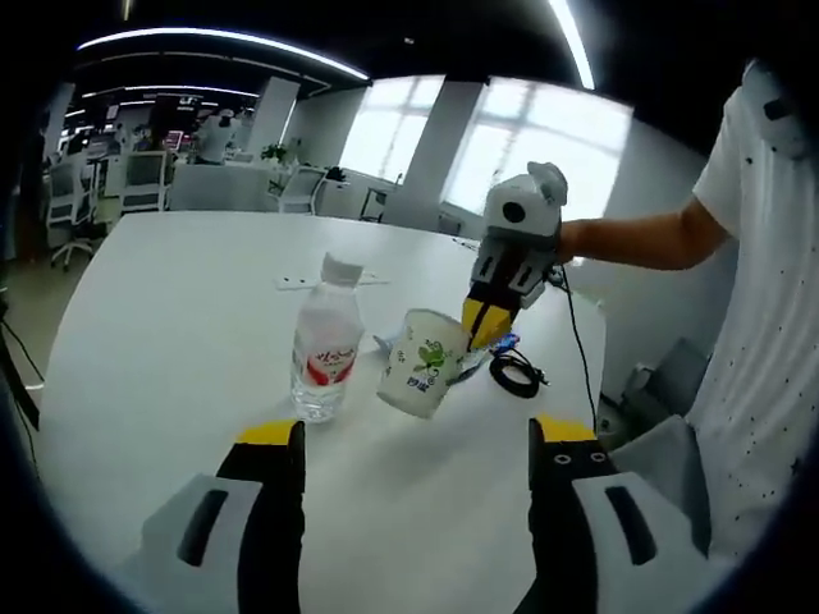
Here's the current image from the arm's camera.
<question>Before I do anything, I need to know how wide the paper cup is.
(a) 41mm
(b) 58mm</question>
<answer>(b)</answer>
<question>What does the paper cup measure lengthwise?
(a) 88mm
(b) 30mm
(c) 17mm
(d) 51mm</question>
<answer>(a)</answer>
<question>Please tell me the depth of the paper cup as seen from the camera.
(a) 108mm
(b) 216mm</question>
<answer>(b)</answer>
